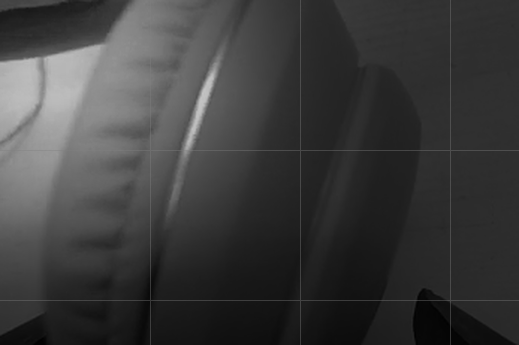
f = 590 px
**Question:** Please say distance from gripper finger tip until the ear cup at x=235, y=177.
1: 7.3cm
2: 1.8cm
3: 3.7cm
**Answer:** 1: 7.3cm

